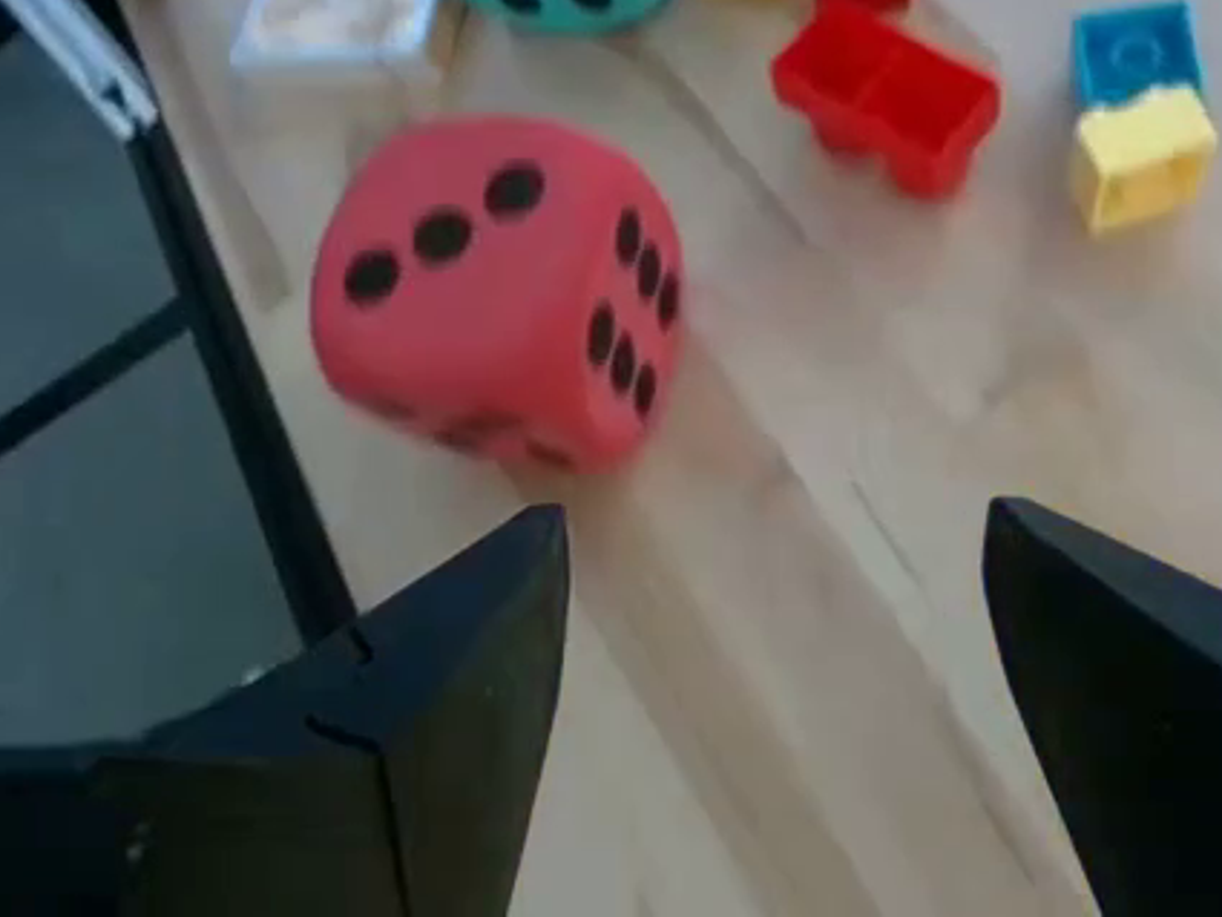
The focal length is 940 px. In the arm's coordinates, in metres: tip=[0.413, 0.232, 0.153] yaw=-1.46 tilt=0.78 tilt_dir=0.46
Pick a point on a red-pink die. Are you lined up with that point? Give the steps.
Red-pink die: at (498, 254)
Where the gripper would land if lowered straight down: (941, 666)
Error right in the picture: about -0.091 m
Error up in the picture: about 0.095 m
Picture right, in the arm's axes = (cos(yaw), sin(yaw)) = (cos(-1.46), sin(-1.46)) = (0.111, -0.994)
Picture up, in the arm's axes = (-sin(yaw), cos(yaw)) = (0.994, 0.111)
Move = error right * picture right + error up * picture up = -0.091 * (0.111, -0.994) + 0.095 * (0.994, 0.111) = (0.084, 0.101) m
Target = tip + move = (0.413, 0.232) + (0.084, 0.101) = (0.497, 0.333) m
Length of the move = sqrt(0.084^2 + 0.101^2) = 0.131 m
Lined up (within 0.02 m)? 0.131 >= 0.02, so no
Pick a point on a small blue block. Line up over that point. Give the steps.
Small blue block: at (1131, 41)
Where the gripper would land if lowered straight down: (941, 666)
Error right in the picture: about 0.071 m
Error up in the picture: about 0.174 m
Picture right, in the arm's axes = (cos(yaw), sin(yaw)) = (cos(-1.46), sin(-1.46)) = (0.111, -0.994)
Picture up, in the arm's axes = (-sin(yaw), cos(yaw)) = (0.994, 0.111)
Move = error right * picture right + error up * picture up = 0.071 * (0.111, -0.994) + 0.174 * (0.994, 0.111) = (0.181, -0.051) m
Target = tip + move = (0.413, 0.232) + (0.181, -0.051) = (0.594, 0.181) m
Length of the move = sqrt(0.181^2 + (-0.051)^2) = 0.188 m
Lined up before moving (within 0.02 m)? 0.188 >= 0.02, so no
